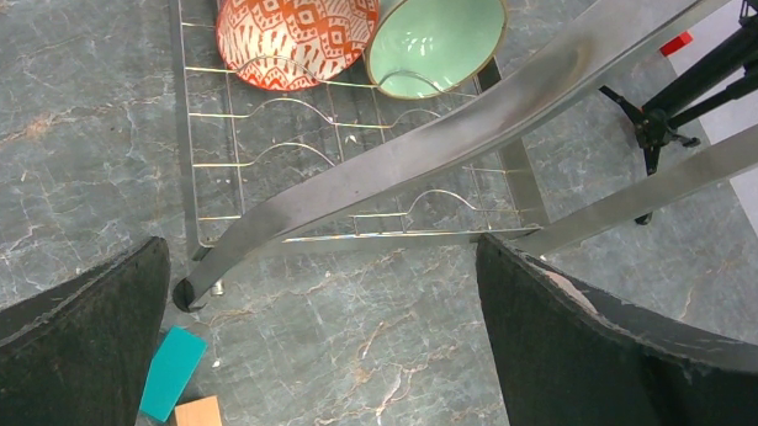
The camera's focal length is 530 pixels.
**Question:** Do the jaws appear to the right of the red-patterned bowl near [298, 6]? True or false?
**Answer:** true

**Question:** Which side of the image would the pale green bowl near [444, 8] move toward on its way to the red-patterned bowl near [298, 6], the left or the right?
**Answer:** left

